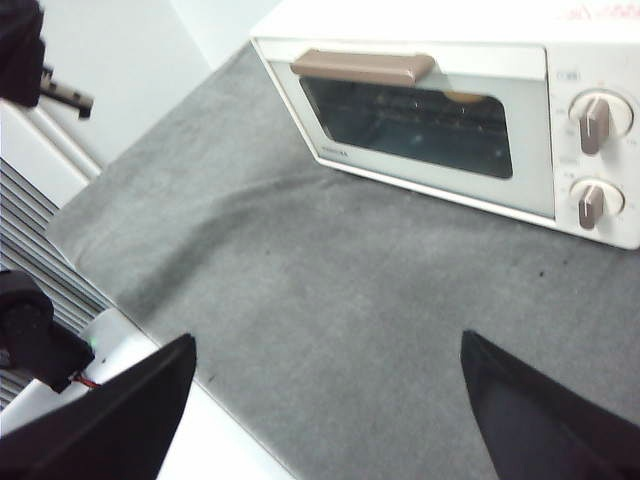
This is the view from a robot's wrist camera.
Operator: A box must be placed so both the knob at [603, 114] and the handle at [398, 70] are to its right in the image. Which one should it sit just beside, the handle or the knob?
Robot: the handle
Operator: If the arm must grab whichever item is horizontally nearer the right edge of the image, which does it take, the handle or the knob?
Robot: the knob
